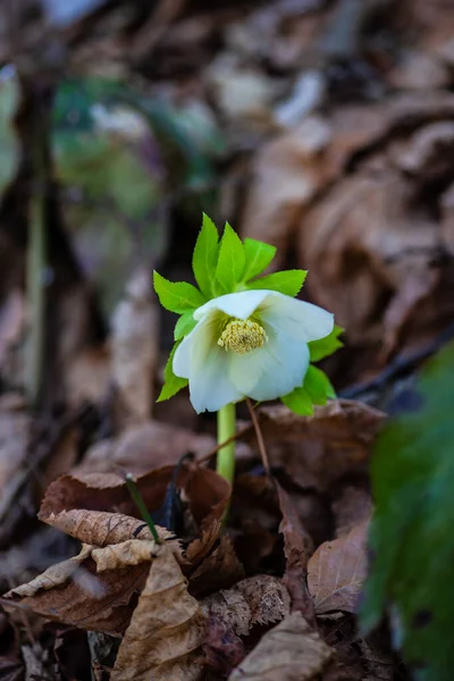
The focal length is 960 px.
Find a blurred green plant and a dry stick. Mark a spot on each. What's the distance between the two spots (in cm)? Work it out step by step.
Blurred green plant: at (125, 171), depth ≈ 48.0 cm
Dry stick: at (259, 437), depth ≈ 31.1 cm
Gap across the image ≈ 13.1 cm
Depth gap = 48.0 − 31.1 = 16.9 cm
Straight-line distance = √(gap across the image² + depth gap²) = √(13.1² + 16.9²) = 21.4 cm
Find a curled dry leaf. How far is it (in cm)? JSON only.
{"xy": [117, 499], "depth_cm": 31.8}
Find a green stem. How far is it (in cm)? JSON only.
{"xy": [36, 293], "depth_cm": 48.5}
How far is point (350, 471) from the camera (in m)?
0.35
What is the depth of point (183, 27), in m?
0.67
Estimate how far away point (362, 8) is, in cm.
64.4
